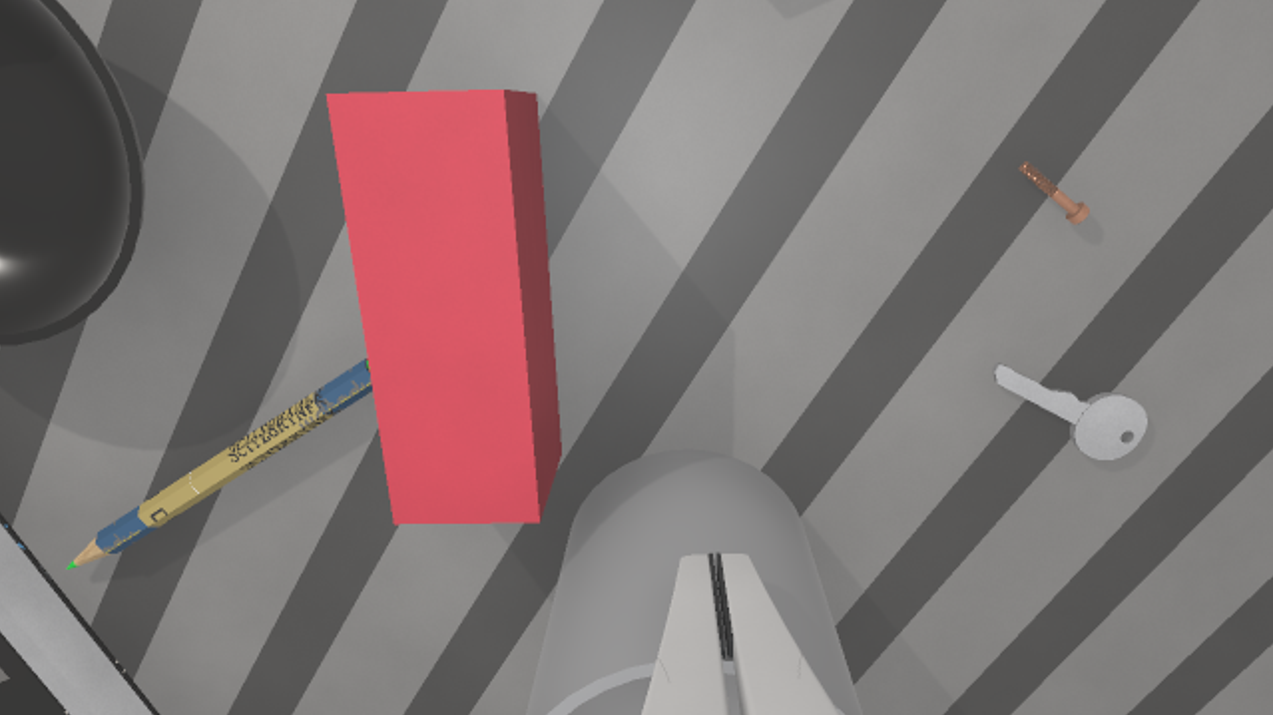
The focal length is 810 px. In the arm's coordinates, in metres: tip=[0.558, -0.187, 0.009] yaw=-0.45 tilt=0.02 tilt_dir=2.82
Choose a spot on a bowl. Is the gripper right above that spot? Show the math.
Bowl: pixel (24, 156)
Where the gripper would land: (702, 435)
Offset right in the image ~ -0.185 m
Offset up in the image ~ 0.091 m
Image right, in the arm's axes = (cos(yaw), sin(yaw)) = (cos(-0.45), sin(-0.45)) = (0.900, -0.435)
Image up, in the arm's axes = (-sin(yaw), cos(yaw)) = (0.435, 0.900)
Move = offset right * image right + offset up * image up = -0.185 * (0.900, -0.435) + 0.091 * (0.435, 0.900) = (-0.127, 0.162) m
Goal = tip + move = (0.558, -0.187) + (-0.127, 0.162) = (0.431, -0.025) m
Length of the move = sqrt((-0.127)**2 + 0.162**2) = 0.206 m
Lined up (within 0.02 m)? 0.206 >= 0.02, so no
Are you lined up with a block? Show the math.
Block: pixel (453, 297)
Where the gripper would land: (702, 435)
Offset right in the image ~ -0.059 m
Offset up in the image ~ 0.056 m
Image right, in the arm's axes = (cos(yaw), sin(yaw)) = (cos(-0.45), sin(-0.45)) = (0.900, -0.435)
Image up, in the arm's axes = (-sin(yaw), cos(yaw)) = (0.435, 0.900)
Move = offset right * image right + offset up * image up = -0.059 * (0.900, -0.435) + 0.056 * (0.435, 0.900) = (-0.029, 0.076) m
Goal = tip + move = (0.558, -0.187) + (-0.029, 0.076) = (0.529, -0.111) m
Length of the move = sqrt((-0.029)**2 + 0.076**2) = 0.081 m
Lined up (within 0.02 m)? 0.081 >= 0.02, so no
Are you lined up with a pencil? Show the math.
Pencil: pixel (230, 463)
Where the gripper would land: (702, 435)
Offset right in the image ~ -0.146 m
Offset up in the image ~ -0.001 m
Image right, in the arm's axes = (cos(yaw), sin(yaw)) = (cos(-0.45), sin(-0.45)) = (0.900, -0.435)
Image up, in the arm's axes = (-sin(yaw), cos(yaw)) = (0.435, 0.900)
Move = offset right * image right + offset up * image up = -0.146 * (0.900, -0.435) + (-0.001) * (0.435, 0.900) = (-0.132, 0.063) m
Goal = tip + move = (0.558, -0.187) + (-0.132, 0.063) = (0.426, -0.124) m
Length of the move = sqrt((-0.132)**2 + 0.063**2) = 0.146 m
Lined up (within 0.02 m)? 0.146 >= 0.02, so no
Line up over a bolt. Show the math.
Bolt: pixel (1058, 196)
Where the gripper would land: (702, 435)
Offset right in the image ~ 0.098 m
Offset up in the image ~ 0.068 m
Image right, in the arm's axes = (cos(yaw), sin(yaw)) = (cos(-0.45), sin(-0.45)) = (0.900, -0.435)
Image up, in the arm's axes = (-sin(yaw), cos(yaw)) = (0.435, 0.900)
Move = offset right * image right + offset up * image up = 0.098 * (0.900, -0.435) + 0.068 * (0.435, 0.900) = (0.118, 0.019) m
Goal = tip + move = (0.558, -0.187) + (0.118, 0.019) = (0.676, -0.168) m
Length of the move = sqrt(0.118**2 + 0.019**2) = 0.120 m
Already lined up (within 0.02 m)? 0.120 >= 0.02, so no
